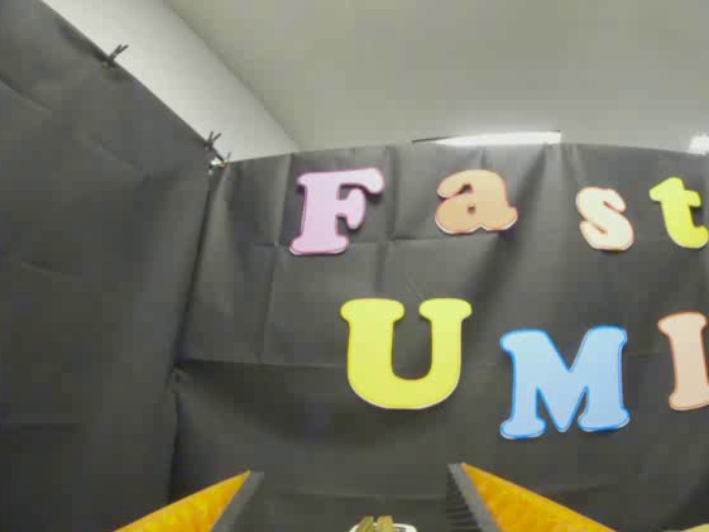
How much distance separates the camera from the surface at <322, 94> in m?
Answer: 2.823
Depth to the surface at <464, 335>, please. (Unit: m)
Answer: 0.986
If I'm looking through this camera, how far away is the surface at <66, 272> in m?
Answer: 0.803
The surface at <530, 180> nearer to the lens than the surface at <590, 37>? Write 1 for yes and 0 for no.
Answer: 1
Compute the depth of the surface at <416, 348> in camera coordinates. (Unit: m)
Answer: 1.000
